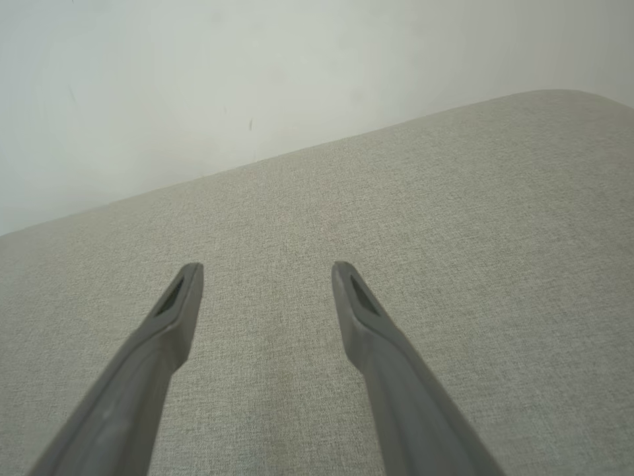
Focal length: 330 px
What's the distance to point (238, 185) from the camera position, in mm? Around 362 mm.
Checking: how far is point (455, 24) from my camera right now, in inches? It's roughly 18.8 in from the lens.
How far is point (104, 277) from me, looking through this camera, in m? Point (104, 277) sits about 0.272 m away.
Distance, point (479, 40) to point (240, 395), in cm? approx 56.7 cm
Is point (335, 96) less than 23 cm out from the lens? No
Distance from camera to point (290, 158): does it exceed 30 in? No
